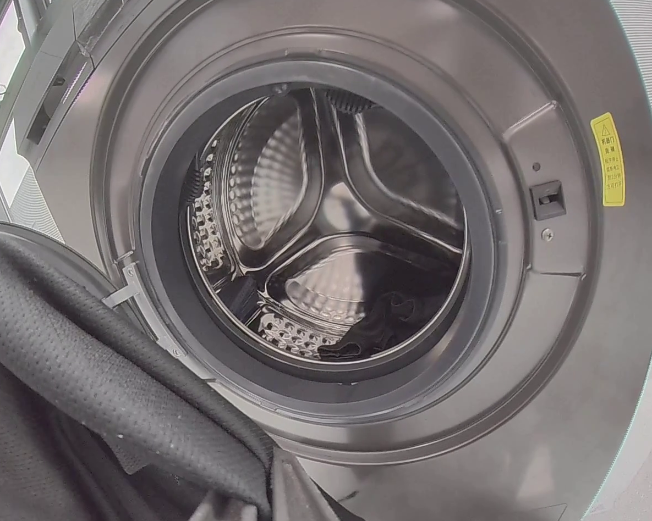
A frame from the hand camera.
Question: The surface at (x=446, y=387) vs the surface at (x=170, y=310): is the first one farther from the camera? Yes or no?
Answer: No.

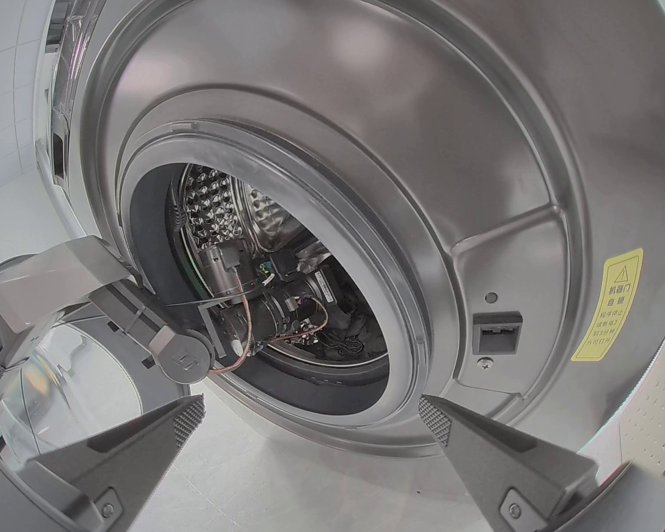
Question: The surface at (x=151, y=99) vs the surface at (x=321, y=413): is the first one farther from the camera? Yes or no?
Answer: No.

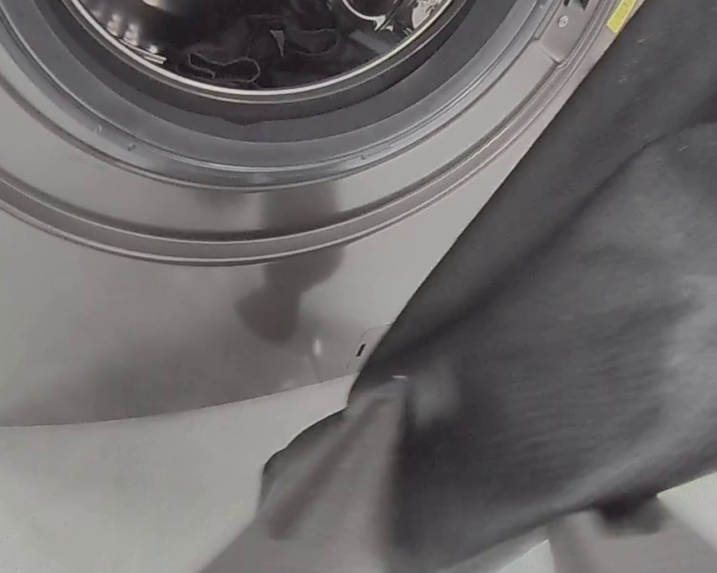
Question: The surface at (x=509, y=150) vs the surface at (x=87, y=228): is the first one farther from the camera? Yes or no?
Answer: Yes.

